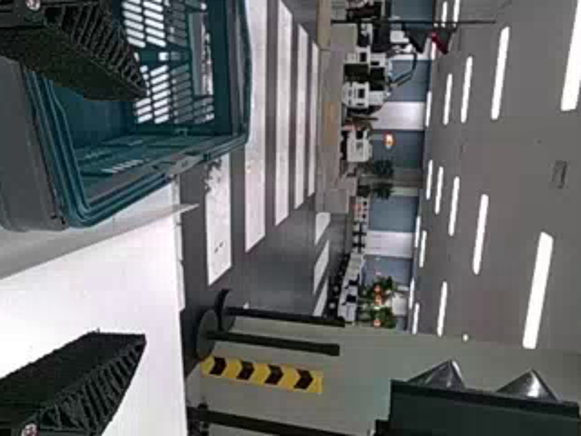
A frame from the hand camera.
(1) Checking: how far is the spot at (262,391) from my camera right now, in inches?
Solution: 99.9 inches.
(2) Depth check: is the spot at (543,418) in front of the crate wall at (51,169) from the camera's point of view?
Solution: No
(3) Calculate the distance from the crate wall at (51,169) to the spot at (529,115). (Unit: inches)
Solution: My estimate is 205.9 inches.
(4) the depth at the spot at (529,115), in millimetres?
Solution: Close to 4433 millimetres.
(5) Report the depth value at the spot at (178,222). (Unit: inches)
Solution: Approximately 85.2 inches.
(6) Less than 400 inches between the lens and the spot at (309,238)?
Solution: Yes
